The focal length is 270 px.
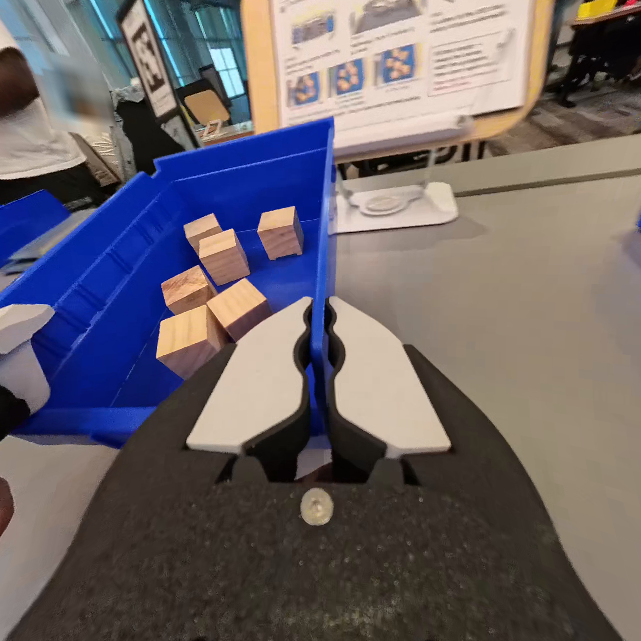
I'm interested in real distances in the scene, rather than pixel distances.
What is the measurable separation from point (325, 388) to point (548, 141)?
11.314ft

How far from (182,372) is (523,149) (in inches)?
129.06

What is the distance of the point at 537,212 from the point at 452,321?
0.251 m

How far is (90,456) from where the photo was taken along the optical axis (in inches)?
9.55

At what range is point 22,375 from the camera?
0.159m

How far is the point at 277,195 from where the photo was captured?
32.5 cm

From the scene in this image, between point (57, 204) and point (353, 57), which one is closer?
point (353, 57)

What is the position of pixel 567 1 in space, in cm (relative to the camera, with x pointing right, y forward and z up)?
(253.7, 276.0, 327.0)

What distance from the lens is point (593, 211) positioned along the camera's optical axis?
1.141ft

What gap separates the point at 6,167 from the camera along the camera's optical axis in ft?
2.673

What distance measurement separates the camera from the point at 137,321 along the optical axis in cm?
25.0

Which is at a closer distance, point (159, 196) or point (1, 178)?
point (159, 196)

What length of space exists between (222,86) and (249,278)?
338.8cm

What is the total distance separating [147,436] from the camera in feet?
0.212

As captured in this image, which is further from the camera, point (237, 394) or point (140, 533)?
point (237, 394)

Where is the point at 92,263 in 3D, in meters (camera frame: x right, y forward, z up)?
(-0.189, 0.223, 0.047)

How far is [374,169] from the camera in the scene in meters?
1.467
